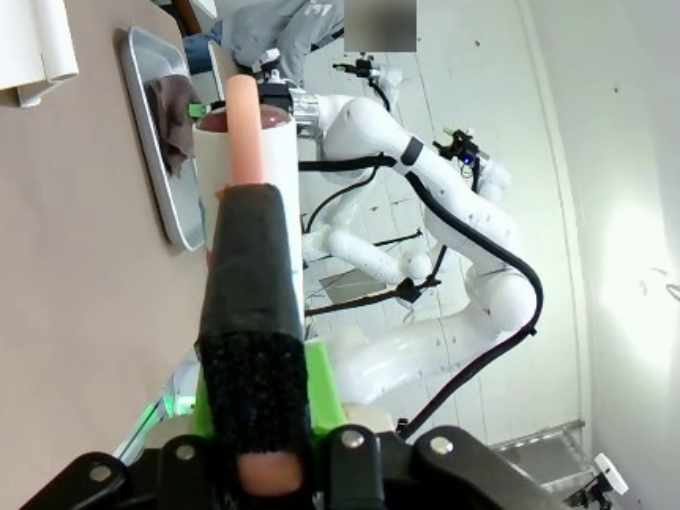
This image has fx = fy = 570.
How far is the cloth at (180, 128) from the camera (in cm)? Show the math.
True size ≈ 15.1 cm
Endpoints: (166, 77), (189, 157)
Apparent size = √((189 − 166)² + (157 − 77)²) = 83 px
Depth = focal length × true size / apparent size = 570 × 15.1 / 83 = 103.7 cm
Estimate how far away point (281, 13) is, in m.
2.40
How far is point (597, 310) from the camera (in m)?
3.44
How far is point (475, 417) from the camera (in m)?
4.05
